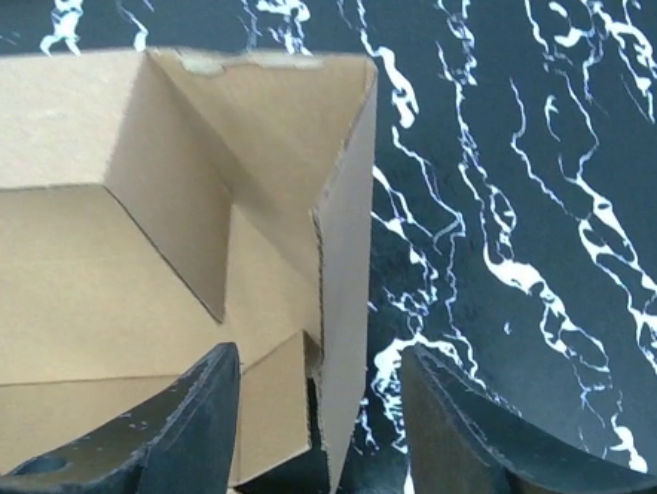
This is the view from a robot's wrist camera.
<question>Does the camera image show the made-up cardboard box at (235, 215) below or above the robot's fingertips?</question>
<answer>Above.</answer>
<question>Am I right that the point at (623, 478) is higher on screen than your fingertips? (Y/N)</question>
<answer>N.</answer>
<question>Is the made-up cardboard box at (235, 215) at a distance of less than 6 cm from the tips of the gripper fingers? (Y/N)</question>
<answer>N.</answer>
